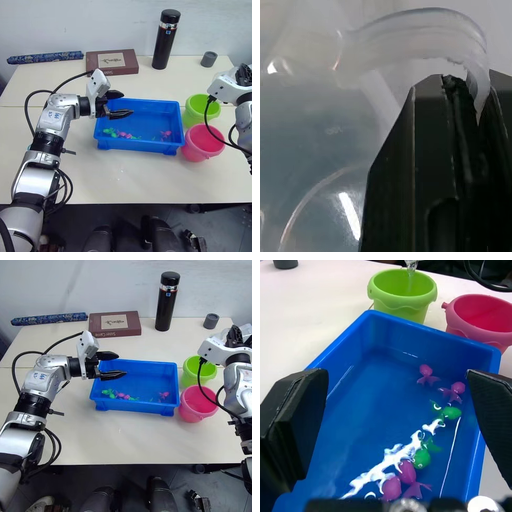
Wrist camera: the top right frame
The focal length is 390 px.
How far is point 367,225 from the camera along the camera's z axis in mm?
63

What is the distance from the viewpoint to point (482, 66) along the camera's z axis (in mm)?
72

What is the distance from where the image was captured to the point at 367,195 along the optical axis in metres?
0.066

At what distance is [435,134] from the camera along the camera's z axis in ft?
0.215
